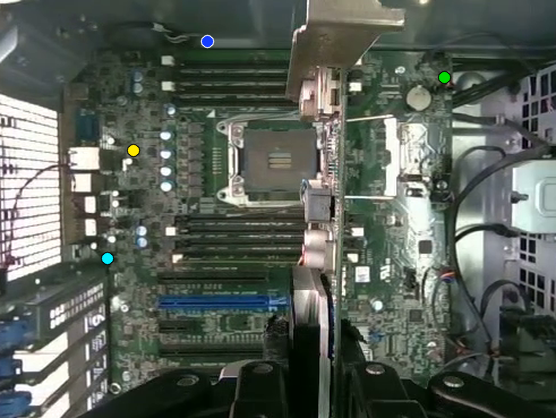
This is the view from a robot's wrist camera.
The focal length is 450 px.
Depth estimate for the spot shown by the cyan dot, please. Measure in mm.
~373mm

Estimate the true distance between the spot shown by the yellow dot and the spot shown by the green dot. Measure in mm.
~259mm

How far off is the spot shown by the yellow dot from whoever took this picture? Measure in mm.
~367mm

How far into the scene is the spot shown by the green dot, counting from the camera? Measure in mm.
~350mm

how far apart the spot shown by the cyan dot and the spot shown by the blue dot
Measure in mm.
~195mm

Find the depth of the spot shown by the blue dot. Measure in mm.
~349mm

